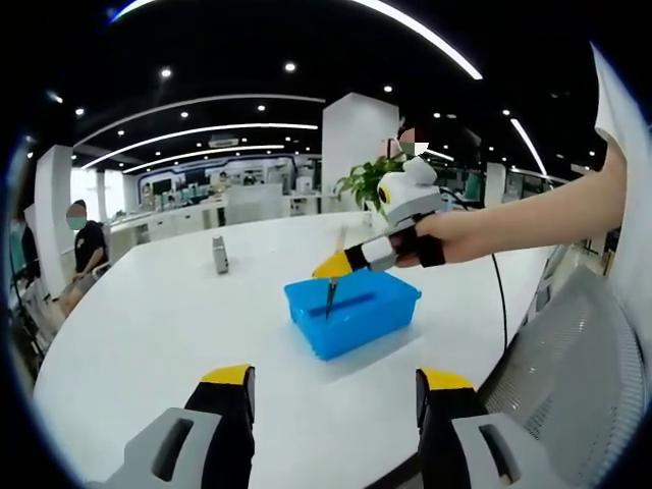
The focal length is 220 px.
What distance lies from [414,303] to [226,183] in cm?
532.6

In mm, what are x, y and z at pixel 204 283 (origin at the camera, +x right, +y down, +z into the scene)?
(-301, 46, 420)

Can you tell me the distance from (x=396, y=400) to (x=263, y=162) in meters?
5.398

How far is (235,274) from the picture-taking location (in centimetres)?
46.8

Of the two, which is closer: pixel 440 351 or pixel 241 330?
pixel 440 351

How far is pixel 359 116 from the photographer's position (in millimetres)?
2659

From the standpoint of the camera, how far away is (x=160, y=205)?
3702 millimetres

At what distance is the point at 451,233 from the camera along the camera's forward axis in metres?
0.217

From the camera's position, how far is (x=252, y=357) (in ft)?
0.789

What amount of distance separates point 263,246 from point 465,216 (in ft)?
1.978

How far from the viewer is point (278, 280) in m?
0.445

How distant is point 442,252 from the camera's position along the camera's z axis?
249 mm

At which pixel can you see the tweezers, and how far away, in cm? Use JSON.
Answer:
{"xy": [330, 295], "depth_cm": 27.0}

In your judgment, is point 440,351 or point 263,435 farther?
point 440,351

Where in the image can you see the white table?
(153, 327)

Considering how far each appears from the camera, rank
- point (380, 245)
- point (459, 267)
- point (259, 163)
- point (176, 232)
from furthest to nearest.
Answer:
point (259, 163) → point (176, 232) → point (459, 267) → point (380, 245)

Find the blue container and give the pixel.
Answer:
(351, 310)

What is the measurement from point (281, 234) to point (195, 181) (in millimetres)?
4909

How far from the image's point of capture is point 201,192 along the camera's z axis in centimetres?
418.7

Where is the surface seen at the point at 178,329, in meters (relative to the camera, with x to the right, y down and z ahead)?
(-0.256, 0.107, 0.267)
